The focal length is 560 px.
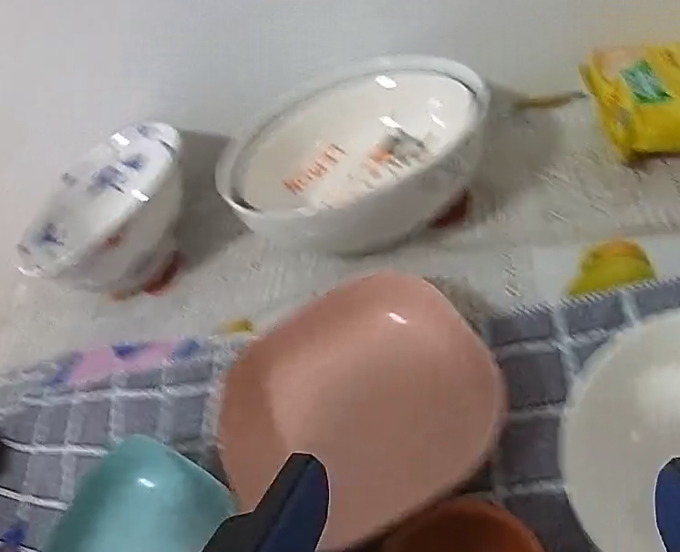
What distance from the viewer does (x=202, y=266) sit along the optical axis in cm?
45.5

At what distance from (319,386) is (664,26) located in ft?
1.326

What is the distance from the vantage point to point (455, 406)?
0.869 ft

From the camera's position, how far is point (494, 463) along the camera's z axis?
247 millimetres

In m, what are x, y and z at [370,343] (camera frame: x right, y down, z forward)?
(0.017, 0.038, 0.318)

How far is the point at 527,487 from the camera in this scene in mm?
233

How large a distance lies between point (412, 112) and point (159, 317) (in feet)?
0.843

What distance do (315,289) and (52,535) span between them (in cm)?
23.8

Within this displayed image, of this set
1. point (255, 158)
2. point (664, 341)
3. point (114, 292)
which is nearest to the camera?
point (664, 341)

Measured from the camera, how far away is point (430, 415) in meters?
0.273

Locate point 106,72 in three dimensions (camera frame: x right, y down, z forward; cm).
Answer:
(-23.7, -19.4, 48.9)

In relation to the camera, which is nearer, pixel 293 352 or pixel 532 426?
pixel 532 426

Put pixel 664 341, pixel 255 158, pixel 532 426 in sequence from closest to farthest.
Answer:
pixel 664 341 < pixel 532 426 < pixel 255 158

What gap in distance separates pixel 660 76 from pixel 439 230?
0.632 feet

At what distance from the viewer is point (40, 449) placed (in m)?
0.372

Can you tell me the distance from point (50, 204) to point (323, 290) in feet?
1.042

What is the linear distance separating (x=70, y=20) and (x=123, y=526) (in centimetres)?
43.2

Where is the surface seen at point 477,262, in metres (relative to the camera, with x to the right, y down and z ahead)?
(0.082, -0.008, 0.331)

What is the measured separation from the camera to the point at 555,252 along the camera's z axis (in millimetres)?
315

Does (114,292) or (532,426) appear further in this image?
(114,292)

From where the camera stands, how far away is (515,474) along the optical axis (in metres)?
0.240

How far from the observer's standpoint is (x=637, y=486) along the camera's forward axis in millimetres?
194

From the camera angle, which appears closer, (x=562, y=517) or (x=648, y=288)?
(x=562, y=517)
